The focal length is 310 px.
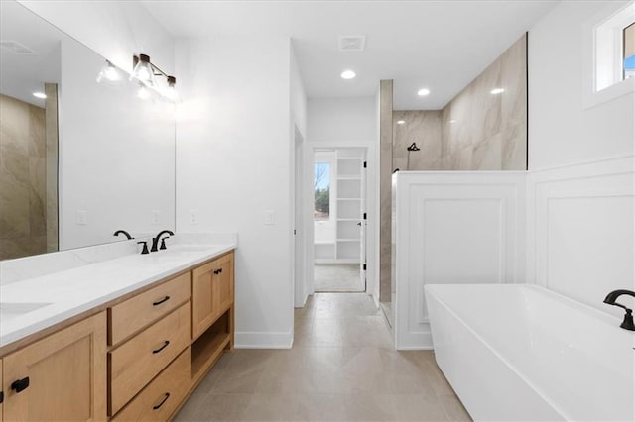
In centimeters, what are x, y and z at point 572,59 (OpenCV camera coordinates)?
(173, -102, 209)

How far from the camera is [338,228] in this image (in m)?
6.50

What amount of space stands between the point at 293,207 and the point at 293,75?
1238mm

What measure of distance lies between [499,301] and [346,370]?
1.25 meters

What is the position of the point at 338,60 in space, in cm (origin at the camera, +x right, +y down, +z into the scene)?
(21, -150, 309)

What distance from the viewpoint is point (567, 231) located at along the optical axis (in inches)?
84.4

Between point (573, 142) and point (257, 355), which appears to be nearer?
point (573, 142)

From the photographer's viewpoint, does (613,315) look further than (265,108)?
No

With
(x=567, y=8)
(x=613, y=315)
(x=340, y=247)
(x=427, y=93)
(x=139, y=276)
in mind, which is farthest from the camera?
(x=340, y=247)

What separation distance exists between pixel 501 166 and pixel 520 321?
1496 millimetres

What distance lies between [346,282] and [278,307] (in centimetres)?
240

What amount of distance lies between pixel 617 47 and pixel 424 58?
1.53 metres

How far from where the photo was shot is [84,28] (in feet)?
5.89

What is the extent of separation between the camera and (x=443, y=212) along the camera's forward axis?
2615 mm

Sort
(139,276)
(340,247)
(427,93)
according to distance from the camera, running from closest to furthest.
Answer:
1. (139,276)
2. (427,93)
3. (340,247)

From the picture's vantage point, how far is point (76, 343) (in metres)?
1.05

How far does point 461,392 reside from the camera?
182 cm

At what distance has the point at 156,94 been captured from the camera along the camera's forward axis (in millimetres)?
2443

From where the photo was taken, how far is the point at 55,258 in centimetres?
157

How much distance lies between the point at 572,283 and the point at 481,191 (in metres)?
0.89

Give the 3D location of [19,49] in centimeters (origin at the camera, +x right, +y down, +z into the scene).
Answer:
(-137, -75, 142)

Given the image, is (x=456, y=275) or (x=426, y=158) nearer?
(x=456, y=275)

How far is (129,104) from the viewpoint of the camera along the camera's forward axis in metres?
2.18
